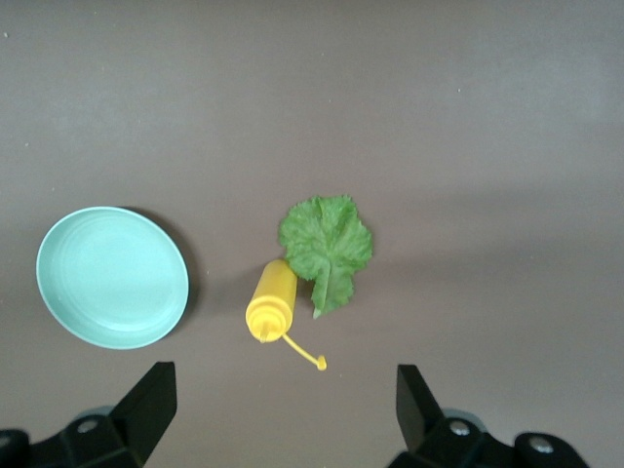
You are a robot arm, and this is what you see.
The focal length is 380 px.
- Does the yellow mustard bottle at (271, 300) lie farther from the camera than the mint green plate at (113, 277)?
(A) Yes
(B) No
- B
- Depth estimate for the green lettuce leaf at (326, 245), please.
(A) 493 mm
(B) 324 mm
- A
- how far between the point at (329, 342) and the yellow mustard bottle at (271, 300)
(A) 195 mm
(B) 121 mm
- A
